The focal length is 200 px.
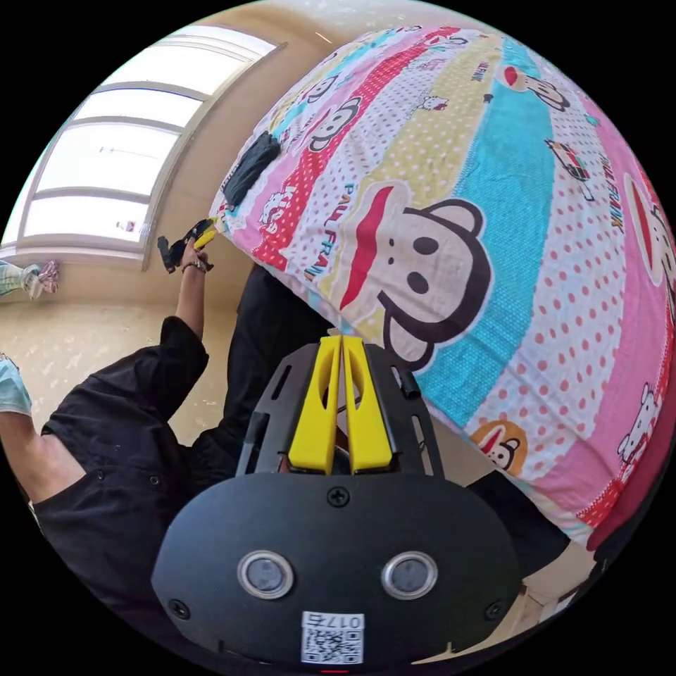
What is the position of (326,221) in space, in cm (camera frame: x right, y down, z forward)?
(-1.8, -18.0, 25.2)

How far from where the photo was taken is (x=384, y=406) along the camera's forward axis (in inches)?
2.99

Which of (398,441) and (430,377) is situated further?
(430,377)

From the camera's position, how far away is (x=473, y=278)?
15.3 centimetres

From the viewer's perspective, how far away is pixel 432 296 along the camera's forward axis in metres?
0.180

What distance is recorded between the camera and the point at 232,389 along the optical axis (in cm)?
40.6

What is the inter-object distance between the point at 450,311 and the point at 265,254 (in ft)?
1.097

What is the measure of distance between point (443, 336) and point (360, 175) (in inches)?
9.54

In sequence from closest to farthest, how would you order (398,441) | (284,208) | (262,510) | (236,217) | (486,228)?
1. (262,510)
2. (398,441)
3. (486,228)
4. (284,208)
5. (236,217)

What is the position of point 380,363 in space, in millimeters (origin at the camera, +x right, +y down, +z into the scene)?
(20, 8, 96)

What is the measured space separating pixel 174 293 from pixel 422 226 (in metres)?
1.551

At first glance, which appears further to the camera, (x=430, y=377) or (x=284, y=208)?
(x=284, y=208)

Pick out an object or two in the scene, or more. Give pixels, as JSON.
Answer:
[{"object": "bed", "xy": [534, 232]}, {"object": "window", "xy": [105, 162]}]

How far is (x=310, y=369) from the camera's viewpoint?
0.307 feet

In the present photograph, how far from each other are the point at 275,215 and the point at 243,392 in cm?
36.2

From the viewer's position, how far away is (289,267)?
303 millimetres

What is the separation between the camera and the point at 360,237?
0.726 ft

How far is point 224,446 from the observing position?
1.071 ft
